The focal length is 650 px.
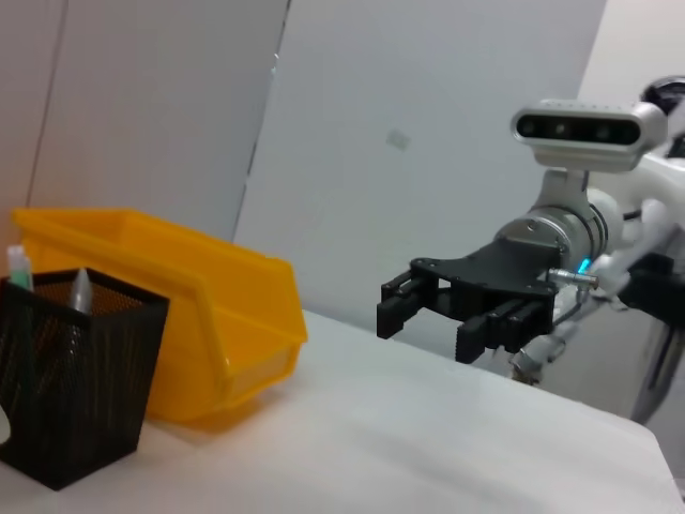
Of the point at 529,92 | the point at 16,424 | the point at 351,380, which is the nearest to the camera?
the point at 16,424

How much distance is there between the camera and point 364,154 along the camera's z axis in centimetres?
90.8

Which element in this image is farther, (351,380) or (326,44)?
(326,44)

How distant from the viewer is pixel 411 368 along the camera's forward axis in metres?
0.78

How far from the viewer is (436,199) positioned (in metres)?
0.89

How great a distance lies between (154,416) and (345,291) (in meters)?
0.47

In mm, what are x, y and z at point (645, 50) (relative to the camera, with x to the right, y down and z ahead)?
(1138, -767, 2414)

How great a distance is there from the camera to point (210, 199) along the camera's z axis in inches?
33.66

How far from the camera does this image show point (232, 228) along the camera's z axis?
0.94 m

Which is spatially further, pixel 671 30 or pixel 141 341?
pixel 671 30

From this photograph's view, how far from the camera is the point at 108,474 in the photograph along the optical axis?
409mm

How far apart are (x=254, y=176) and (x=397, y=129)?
21.6 cm

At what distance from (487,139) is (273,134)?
0.30m

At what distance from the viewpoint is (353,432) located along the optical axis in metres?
0.56

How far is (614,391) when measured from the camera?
2.63m

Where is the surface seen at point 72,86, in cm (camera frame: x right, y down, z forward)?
(-22.5, -14.8, 56.2)

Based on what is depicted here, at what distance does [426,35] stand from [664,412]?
1633mm

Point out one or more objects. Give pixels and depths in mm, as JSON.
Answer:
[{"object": "pen holder", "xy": [76, 386], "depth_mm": 367}]
